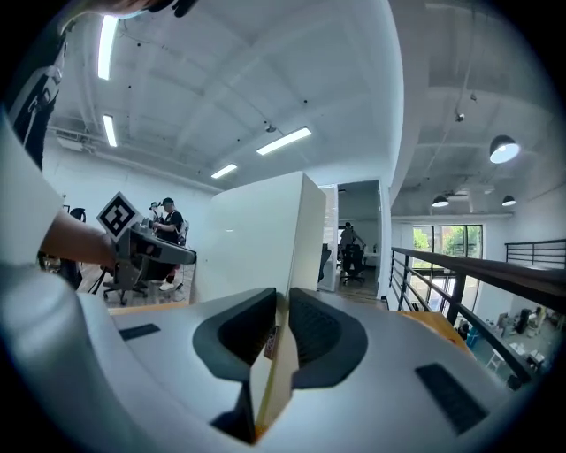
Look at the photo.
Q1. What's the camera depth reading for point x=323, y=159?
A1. about 2.92 m

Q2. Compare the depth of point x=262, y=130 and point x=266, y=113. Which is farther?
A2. point x=262, y=130

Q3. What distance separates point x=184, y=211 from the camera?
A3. about 4.07 m

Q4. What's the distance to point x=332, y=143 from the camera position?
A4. about 2.78 m

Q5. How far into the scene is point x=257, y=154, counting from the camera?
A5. about 3.68 m

